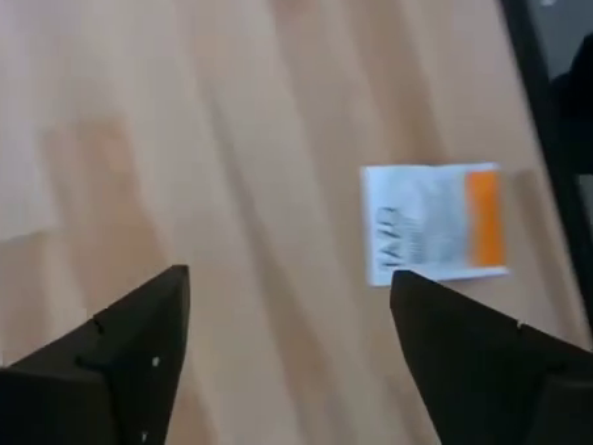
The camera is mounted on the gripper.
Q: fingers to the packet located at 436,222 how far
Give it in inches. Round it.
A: 7 in
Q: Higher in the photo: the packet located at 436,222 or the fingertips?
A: the packet located at 436,222
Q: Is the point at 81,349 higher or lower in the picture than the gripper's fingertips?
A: lower
